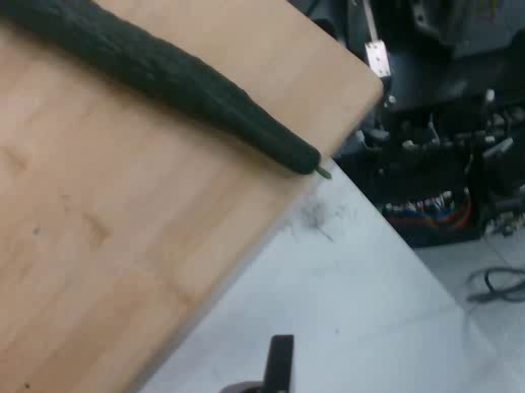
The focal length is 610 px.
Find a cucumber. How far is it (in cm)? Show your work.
Position in the image: (173, 71)
Edges: (151, 98), (177, 47)
Span in pixels = √((177 - 151)² + (98 - 47)²) = 57 px
Actual span ≈ 3.5 cm
Depth = focal length × actual span / span in pixels = 610 × 3.5 / 57 = 37.5 cm
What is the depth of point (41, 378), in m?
0.373
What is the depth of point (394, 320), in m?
0.390
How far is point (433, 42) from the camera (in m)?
0.706
